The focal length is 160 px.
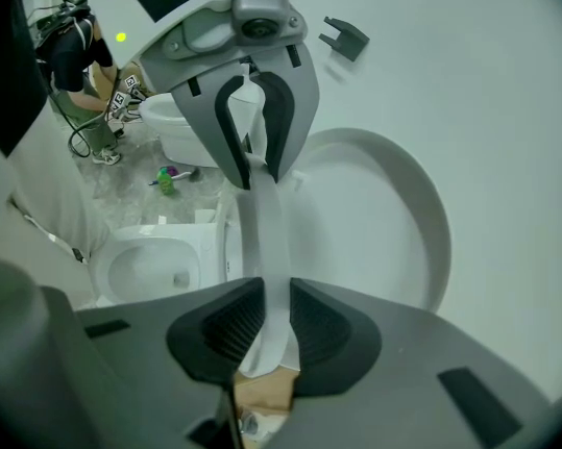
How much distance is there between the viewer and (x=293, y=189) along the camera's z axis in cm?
29.4

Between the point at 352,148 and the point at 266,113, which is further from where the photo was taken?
the point at 352,148

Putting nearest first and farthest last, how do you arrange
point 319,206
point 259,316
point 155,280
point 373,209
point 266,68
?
point 266,68 → point 259,316 → point 373,209 → point 319,206 → point 155,280

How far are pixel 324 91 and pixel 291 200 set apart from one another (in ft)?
1.650

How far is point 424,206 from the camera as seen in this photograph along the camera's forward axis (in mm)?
117

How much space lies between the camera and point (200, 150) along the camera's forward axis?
957 mm

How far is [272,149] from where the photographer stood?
12.5 cm

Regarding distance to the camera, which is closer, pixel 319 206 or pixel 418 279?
pixel 418 279

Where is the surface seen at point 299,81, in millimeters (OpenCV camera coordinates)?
(13, -98, 82)

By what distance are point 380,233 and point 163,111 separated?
47.70 inches

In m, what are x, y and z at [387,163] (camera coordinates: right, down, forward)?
(0.118, -0.065, 0.145)

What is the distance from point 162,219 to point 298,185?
0.955 metres

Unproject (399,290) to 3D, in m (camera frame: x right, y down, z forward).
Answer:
(0.128, 0.075, 0.145)

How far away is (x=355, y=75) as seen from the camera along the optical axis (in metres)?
0.332

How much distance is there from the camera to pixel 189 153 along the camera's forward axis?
37.83 inches

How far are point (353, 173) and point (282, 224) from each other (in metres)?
0.136

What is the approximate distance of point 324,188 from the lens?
0.238 metres

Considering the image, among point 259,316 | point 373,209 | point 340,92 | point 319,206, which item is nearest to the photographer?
point 259,316

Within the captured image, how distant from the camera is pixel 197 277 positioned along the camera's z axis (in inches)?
24.07

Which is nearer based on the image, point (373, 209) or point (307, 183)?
point (373, 209)

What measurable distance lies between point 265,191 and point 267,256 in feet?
0.179

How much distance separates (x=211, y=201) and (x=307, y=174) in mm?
922

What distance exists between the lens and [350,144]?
0.178 m
